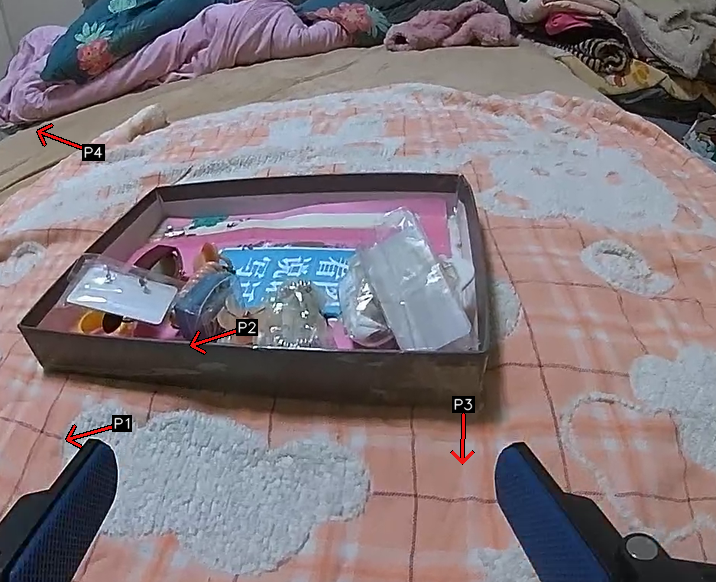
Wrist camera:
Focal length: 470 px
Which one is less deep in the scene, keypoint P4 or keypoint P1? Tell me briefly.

I'd say keypoint P1.

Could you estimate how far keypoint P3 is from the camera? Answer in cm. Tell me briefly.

Somewhere near 21.8 cm.

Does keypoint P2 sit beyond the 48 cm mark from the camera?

no

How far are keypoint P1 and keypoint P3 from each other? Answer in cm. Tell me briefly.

The distance is about 23.0 cm.

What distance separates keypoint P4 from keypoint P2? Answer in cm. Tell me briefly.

I'd say 146.7 cm.

